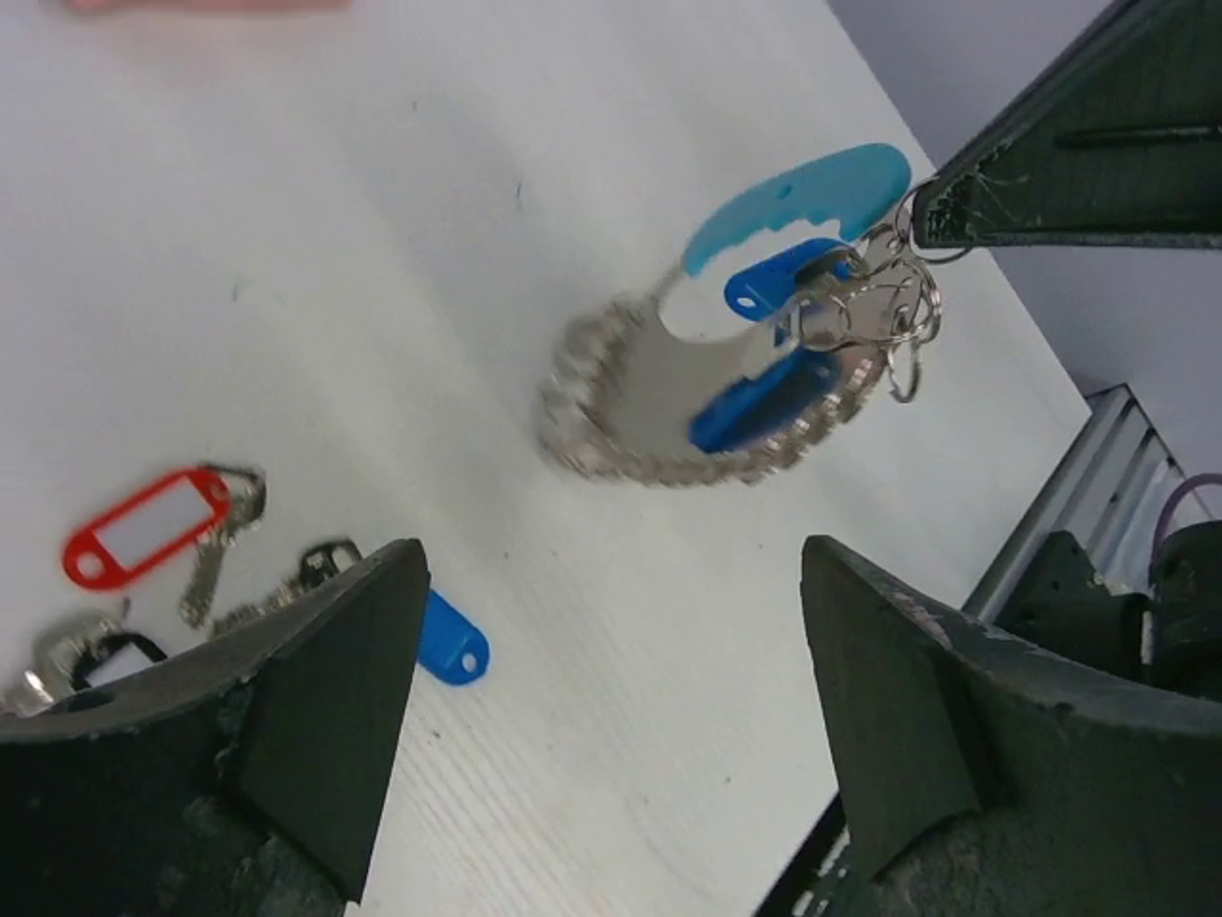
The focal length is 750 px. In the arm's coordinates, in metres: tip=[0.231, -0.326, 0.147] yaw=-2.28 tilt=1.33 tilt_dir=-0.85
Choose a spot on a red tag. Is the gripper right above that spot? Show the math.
Red tag: pixel (159, 520)
Where the gripper would land: (418, 651)
Offset right in the picture ≈ -0.085 m
Offset up in the picture ≈ 0.033 m
Picture right, in the arm's axes = (cos(yaw), sin(yaw)) = (cos(-2.28), sin(-2.28)) = (-0.651, -0.759)
Picture up, in the arm's axes = (-sin(yaw), cos(yaw)) = (0.759, -0.651)
Move = offset right × picture right + offset up × picture up = -0.085 × (-0.651, -0.759) + 0.033 × (0.759, -0.651) = (0.080, 0.043) m
Target = tip + move = (0.231, -0.326) + (0.080, 0.043) = (0.311, -0.283) m
Distance to move = √(0.080² + 0.043²) = 0.091 m
Lined up (within 0.02 m)? 0.091 ≥ 0.02, so no
